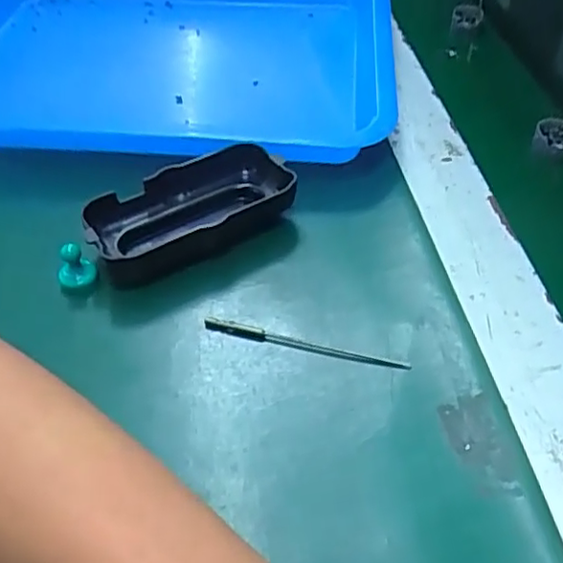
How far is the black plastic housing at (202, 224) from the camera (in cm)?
34.1
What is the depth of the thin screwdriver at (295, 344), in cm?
29.4
